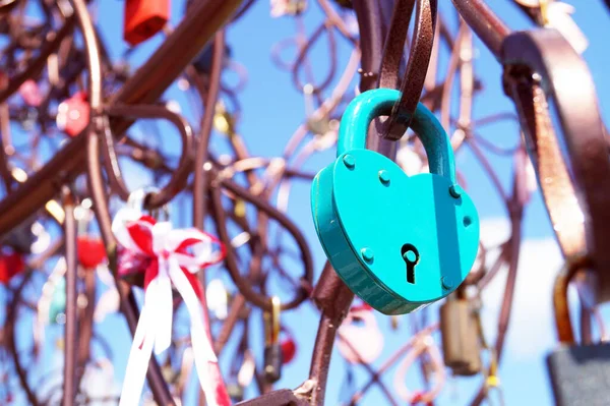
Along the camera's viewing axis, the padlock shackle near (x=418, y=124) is 24.1 inches out.
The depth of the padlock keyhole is 22.4 inches.
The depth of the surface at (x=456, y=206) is 23.1 inches.
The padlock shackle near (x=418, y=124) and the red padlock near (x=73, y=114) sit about 28.6 inches from each other.
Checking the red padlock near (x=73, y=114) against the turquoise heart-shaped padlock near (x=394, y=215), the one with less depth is the turquoise heart-shaped padlock.
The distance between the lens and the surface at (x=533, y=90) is 23.4 inches.
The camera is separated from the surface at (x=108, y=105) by 37.9 inches.
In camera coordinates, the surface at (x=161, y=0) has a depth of 36.3 inches.
